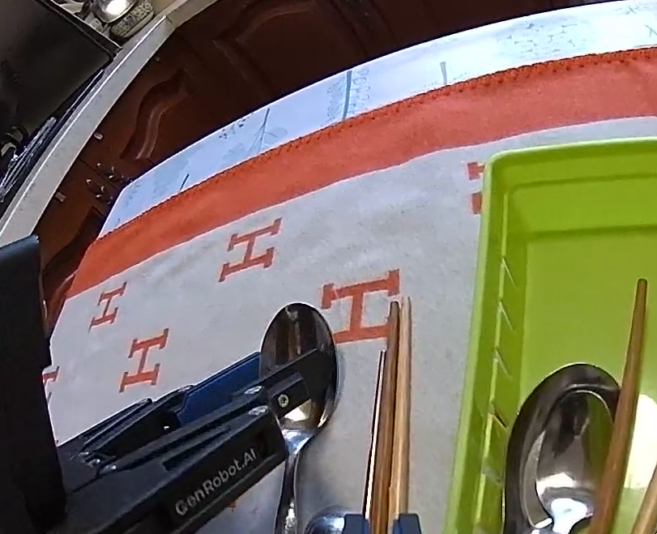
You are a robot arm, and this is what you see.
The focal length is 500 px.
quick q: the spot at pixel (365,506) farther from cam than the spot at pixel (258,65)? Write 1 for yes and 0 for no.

0

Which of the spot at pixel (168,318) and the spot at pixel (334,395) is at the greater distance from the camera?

The spot at pixel (168,318)

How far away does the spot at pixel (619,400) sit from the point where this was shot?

14.4cm

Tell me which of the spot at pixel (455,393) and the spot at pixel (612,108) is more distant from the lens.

The spot at pixel (612,108)

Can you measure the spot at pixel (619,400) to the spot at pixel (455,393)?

7.0cm

